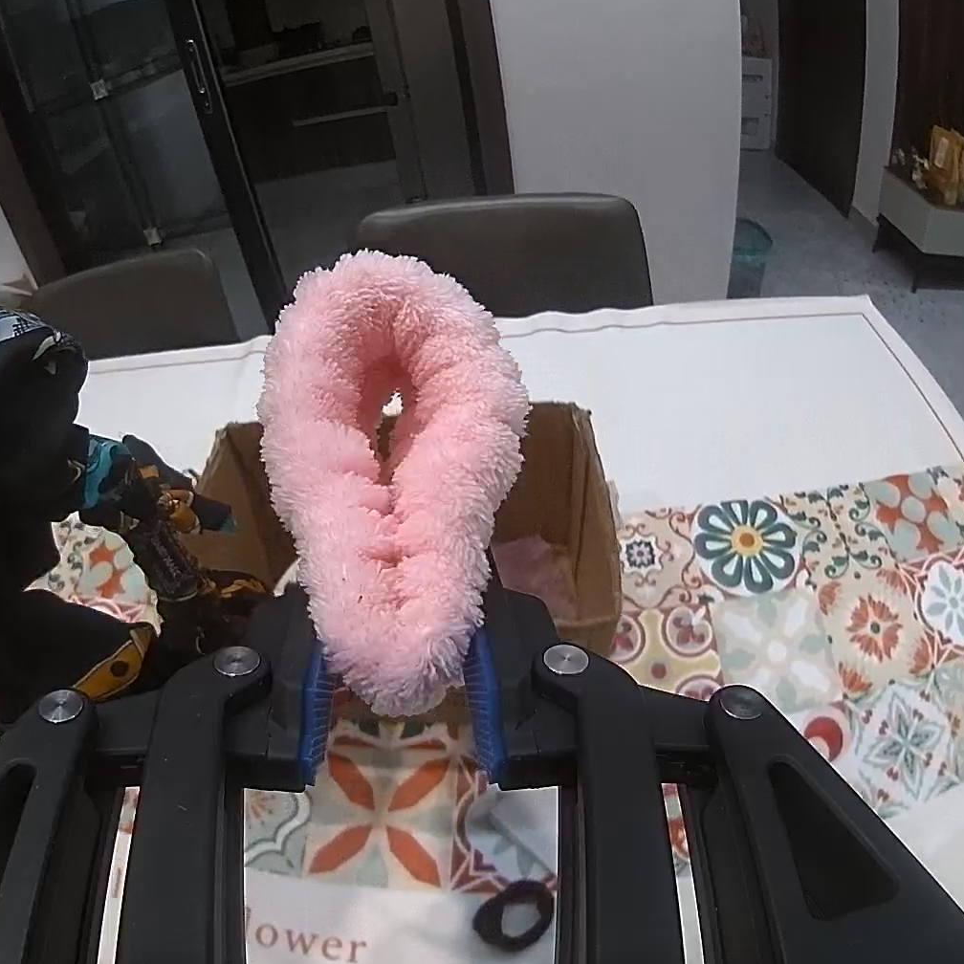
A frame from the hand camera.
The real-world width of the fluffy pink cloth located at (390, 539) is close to 4.1 cm.
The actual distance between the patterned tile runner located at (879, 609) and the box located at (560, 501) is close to 28.6 cm.
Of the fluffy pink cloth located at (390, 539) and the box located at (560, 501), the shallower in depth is the fluffy pink cloth.
